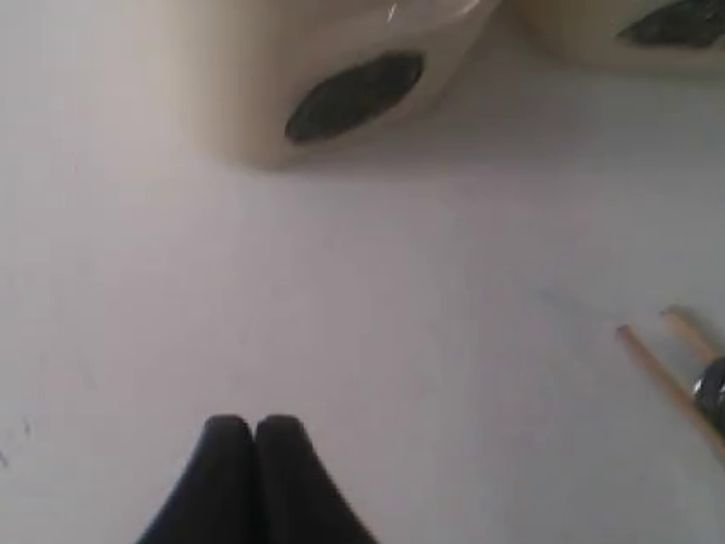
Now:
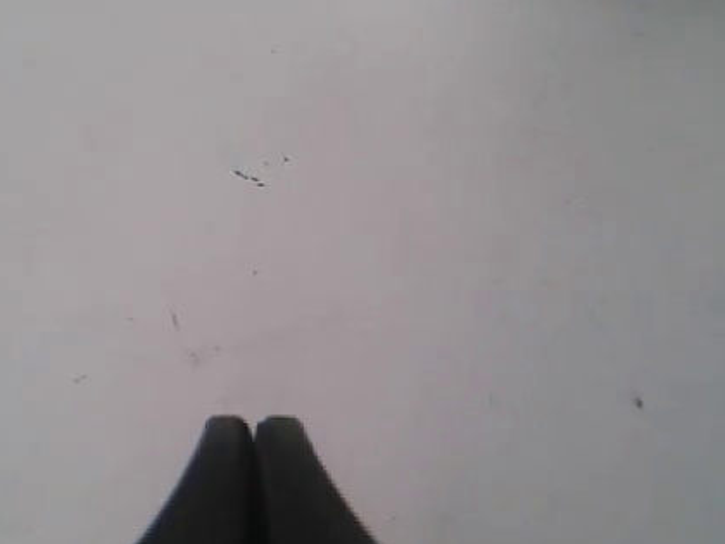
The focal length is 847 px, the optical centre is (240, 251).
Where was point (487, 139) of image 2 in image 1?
[204, 390]
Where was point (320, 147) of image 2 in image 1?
[64, 414]
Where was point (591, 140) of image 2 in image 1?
[285, 384]
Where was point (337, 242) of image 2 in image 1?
[80, 530]
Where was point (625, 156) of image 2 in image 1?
[310, 400]
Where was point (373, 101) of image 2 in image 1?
[110, 350]
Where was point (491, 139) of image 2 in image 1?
[207, 389]
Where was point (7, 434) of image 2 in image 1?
out of view
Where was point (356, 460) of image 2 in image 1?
out of view
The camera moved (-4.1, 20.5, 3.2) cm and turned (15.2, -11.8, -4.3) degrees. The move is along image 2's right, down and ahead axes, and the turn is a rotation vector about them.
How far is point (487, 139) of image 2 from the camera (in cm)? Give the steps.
In image 1: (204, 390)
Lens distortion: small
Corrected for the turn = (204, 390) rotated by (-15.2, 11.8, 4.3) degrees = (365, 645)
Disparity in y = 645 - 139 = 506 px
Pixels from centre = 645 - 251 = 394 px
Depth = (focal length * move down - pixels from centre * move ahead) / disparity = (847 * 20.5 - 394 * 3.2) / 506 = (17363.5 - 1260.8) / 506 = 16102.7 / 506 = 31.8 cm
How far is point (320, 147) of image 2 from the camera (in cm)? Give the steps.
In image 1: (64, 414)
Lens distortion: small
Corrected for the turn = (64, 414) rotated by (-15.2, 11.8, 4.3) degrees = (213, 651)
Disparity in y = 651 - 147 = 504 px
Pixels from centre = 651 - 251 = 400 px
Depth = (focal length * move down - pixels from centre * move ahead) / disparity = (847 * 20.5 - 400 * 3.2) / 504 = (17363.5 - 1280) / 504 = 16083.5 / 504 = 31.9 cm
